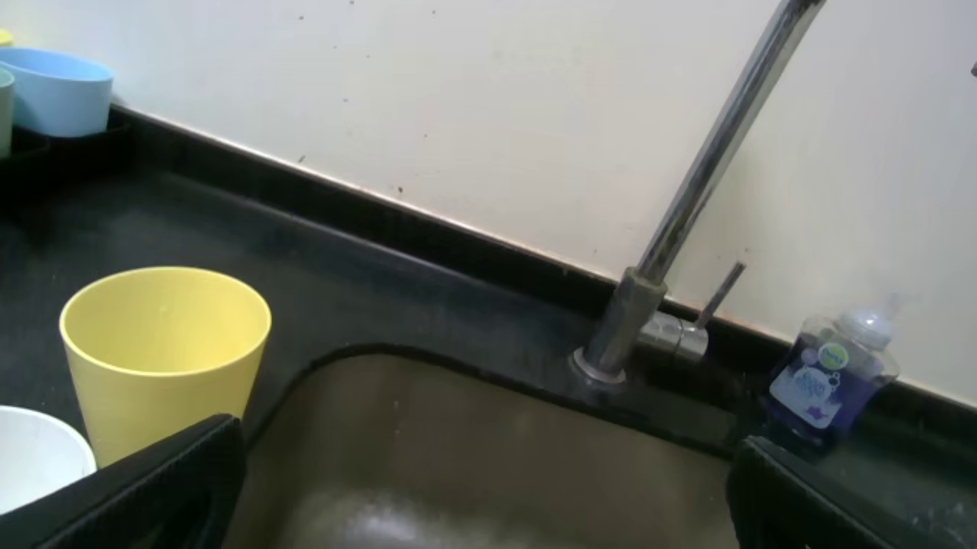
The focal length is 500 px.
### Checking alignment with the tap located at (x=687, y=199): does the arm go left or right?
right

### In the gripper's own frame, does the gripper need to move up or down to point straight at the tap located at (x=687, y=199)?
down

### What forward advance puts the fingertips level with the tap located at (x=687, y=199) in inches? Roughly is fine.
11

